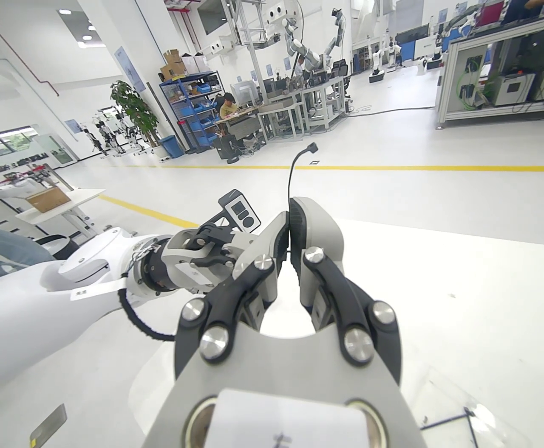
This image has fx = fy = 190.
[request] Do you know how wide the potted plant is, in metres? Reply in plain English.
[reply] The potted plant has a width of 0.54 m.
[request] From the camera, how far is the metal-frame rack, in metres? Reply in plain English.
[reply] Measured from the camera, the metal-frame rack is 2.21 m away.
[request] Quick one: depth of the potted plant, in metres? Reply in plain English.
[reply] From the lens, the potted plant is about 4.37 m away.
[request] Can you measure the potted plant seen at x=129, y=102 to the metal-frame rack seen at x=493, y=63, in metres? Reply in plain English.
[reply] Between the potted plant and the metal-frame rack, the distance is 6.49 m.
